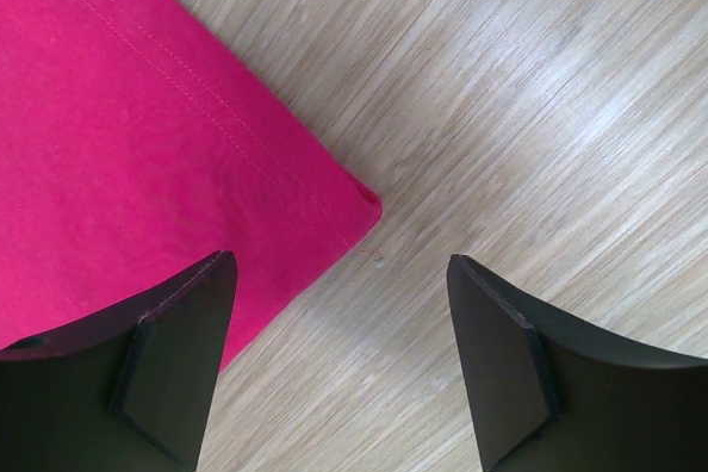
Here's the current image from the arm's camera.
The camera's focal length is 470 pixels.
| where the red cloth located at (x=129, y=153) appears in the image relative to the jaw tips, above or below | above |
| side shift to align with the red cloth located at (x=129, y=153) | left: 0.078 m |
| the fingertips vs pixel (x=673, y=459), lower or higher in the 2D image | higher |
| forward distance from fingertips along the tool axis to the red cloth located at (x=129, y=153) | 0.044 m |
